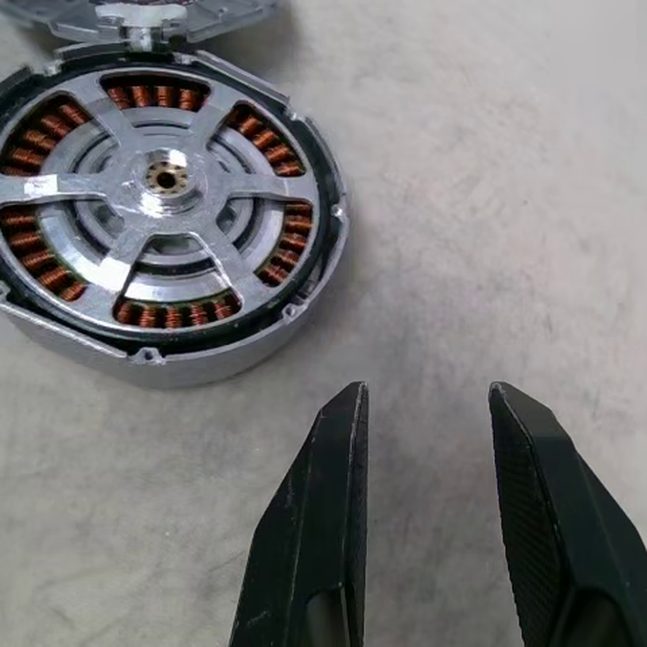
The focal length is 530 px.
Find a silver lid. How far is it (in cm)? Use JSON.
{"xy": [90, 26], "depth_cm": 13.6}
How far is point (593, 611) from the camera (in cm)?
6.1
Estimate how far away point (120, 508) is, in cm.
11.6
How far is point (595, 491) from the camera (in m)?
0.072
